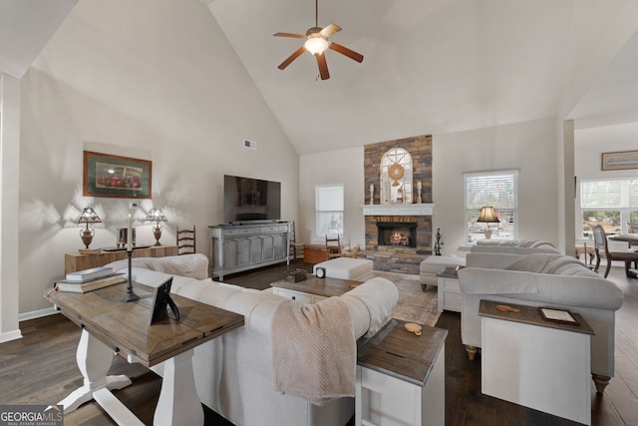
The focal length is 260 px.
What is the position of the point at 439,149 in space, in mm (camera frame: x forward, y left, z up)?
(5715, -2599, 1380)

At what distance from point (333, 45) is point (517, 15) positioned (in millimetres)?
2738

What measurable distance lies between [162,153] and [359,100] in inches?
155

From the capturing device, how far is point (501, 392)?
5.93 ft

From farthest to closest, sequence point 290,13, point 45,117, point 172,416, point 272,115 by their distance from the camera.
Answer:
point 272,115, point 290,13, point 45,117, point 172,416

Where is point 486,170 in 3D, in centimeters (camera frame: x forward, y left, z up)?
(527, -335, 86)

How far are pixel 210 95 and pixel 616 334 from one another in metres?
6.89

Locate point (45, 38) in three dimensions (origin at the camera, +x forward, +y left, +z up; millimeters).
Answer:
(2176, 2254, 1437)

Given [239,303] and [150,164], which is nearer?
[239,303]

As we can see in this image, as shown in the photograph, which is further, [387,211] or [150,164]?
[387,211]

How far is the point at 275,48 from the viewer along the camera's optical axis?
5.08 metres

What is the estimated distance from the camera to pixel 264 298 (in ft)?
4.60

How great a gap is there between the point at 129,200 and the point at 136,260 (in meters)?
2.09

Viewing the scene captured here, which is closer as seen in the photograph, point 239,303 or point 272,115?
point 239,303

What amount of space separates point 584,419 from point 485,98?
4.83 m

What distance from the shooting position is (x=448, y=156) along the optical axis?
5625mm

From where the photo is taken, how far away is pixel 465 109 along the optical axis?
508 centimetres

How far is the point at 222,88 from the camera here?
18.0 ft

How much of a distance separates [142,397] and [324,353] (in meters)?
1.66

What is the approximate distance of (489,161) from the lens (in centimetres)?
527

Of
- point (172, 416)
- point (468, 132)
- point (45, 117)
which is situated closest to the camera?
point (172, 416)

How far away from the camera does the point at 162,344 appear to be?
104 cm

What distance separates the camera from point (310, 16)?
431 cm
